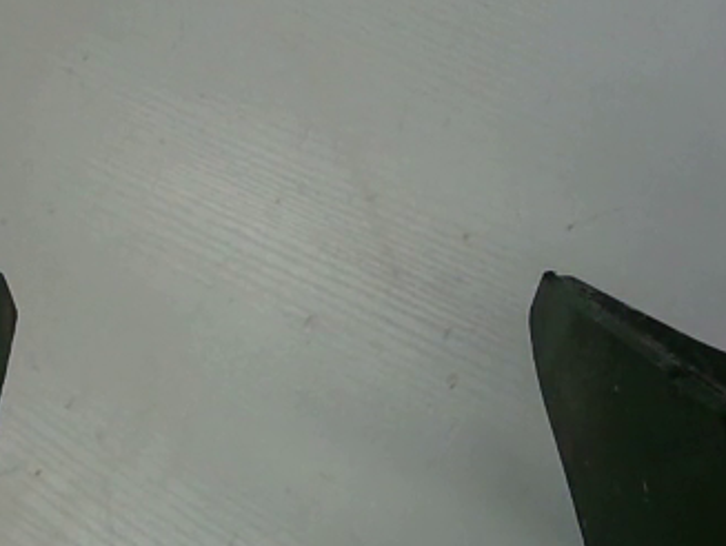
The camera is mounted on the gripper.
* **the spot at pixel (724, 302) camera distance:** 307 mm.
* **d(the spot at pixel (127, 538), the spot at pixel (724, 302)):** 218 mm.
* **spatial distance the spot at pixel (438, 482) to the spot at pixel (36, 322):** 157 mm.
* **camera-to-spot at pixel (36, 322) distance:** 324 mm.
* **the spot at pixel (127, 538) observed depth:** 309 mm.
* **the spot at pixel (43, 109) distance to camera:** 339 mm.
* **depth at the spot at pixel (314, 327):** 316 mm.
